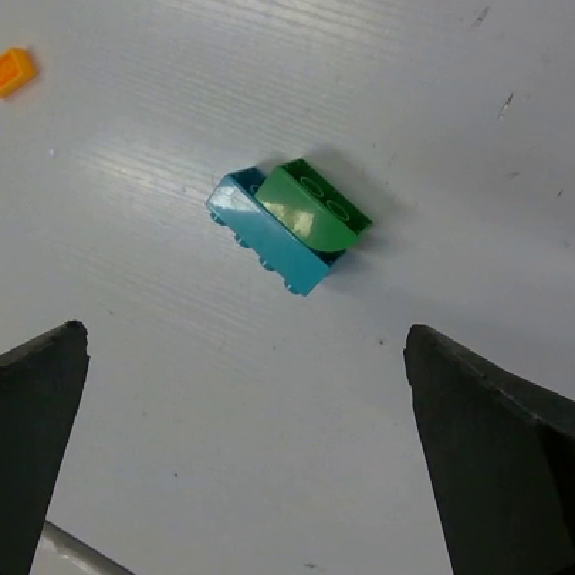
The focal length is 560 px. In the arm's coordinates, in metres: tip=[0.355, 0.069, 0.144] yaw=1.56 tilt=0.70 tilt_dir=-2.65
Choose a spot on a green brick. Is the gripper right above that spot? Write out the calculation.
Green brick: pixel (301, 199)
Spot straight below the gripper: (343, 251)
Offset right in the image: about -0.019 m
Offset up in the image: about 0.022 m
Image right, in the arm's axes = (cos(yaw), sin(yaw)) = (cos(1.56), sin(1.56)) = (0.011, 1.000)
Image up, in the arm's axes = (-sin(yaw), cos(yaw)) = (-1.000, 0.011)
Move = offset right * image right + offset up * image up = -0.019 * (0.011, 1.000) + 0.022 * (-1.000, 0.011) = (-0.022, -0.019) m
Target = tip + move = (0.355, 0.069) + (-0.022, -0.019) = (0.333, 0.050) m
Length of the move = sqrt((-0.022)^2 + (-0.019)^2) = 0.029 m
Lined up (within 0.02 m)? 0.029 >= 0.02, so no
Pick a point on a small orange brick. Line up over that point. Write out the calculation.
Small orange brick: pixel (12, 68)
Spot straight below the gripper: (343, 251)
Offset right in the image: about -0.196 m
Offset up in the image: about 0.082 m
Image right, in the arm's axes = (cos(yaw), sin(yaw)) = (cos(1.56), sin(1.56)) = (0.011, 1.000)
Image up, in the arm's axes = (-sin(yaw), cos(yaw)) = (-1.000, 0.011)
Move = offset right * image right + offset up * image up = -0.196 * (0.011, 1.000) + 0.082 * (-1.000, 0.011) = (-0.084, -0.195) m
Target = tip + move = (0.355, 0.069) + (-0.084, -0.195) = (0.271, -0.126) m
Length of the move = sqrt((-0.084)^2 + (-0.195)^2) = 0.212 m
Lined up before the move (within 0.02 m)? 0.212 >= 0.02, so no
